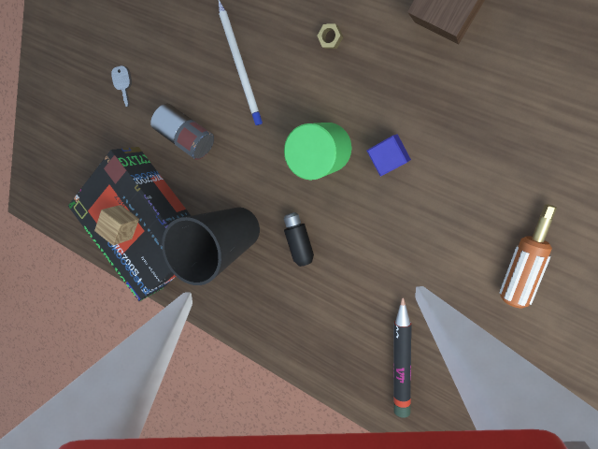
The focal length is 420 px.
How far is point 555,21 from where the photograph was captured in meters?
0.325

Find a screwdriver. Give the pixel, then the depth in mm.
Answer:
(528, 264), 350 mm

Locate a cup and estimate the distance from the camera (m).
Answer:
(199, 247), 0.445 m

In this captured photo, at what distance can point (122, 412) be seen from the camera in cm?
9.6

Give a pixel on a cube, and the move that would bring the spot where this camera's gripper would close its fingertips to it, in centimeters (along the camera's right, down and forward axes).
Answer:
[446,16], offset (10.8, -18.1, 16.3)

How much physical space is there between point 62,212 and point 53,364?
1.431 metres

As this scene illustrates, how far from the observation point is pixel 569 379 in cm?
38.3

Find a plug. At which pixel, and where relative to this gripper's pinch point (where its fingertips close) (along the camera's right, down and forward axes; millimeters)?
(298, 239), offset (-2, -10, 278)

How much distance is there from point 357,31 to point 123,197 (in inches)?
11.97

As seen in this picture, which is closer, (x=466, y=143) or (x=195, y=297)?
(x=466, y=143)

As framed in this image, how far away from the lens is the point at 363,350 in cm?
45.6

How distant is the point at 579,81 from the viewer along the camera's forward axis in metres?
0.328

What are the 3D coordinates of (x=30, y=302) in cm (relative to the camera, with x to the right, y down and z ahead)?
(-106.4, 30.9, 167.2)

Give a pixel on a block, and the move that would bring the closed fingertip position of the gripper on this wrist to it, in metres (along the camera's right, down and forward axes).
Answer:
(389, 154), offset (0.077, -0.086, 0.218)

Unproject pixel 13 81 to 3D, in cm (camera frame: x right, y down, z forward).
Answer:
(-96.0, -47.9, 142.0)

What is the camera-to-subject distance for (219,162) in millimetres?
469

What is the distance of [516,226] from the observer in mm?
370

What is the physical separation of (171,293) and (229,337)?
0.312 feet

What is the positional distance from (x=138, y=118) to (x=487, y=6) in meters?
0.378

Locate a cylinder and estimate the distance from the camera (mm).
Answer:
[317, 150], 368 mm

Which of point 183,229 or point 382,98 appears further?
point 183,229

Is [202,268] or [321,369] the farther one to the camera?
[321,369]

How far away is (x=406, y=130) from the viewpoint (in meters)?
0.386
